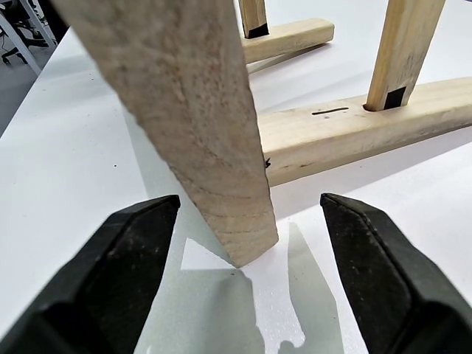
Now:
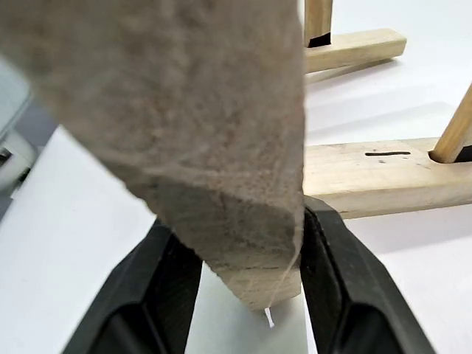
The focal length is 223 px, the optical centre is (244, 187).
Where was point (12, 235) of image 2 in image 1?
out of view
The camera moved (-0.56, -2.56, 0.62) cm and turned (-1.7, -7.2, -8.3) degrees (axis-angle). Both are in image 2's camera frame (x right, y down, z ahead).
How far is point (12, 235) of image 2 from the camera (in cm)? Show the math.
In image 1: out of view, so can't triangulate
Depth ≈ 16.3 cm
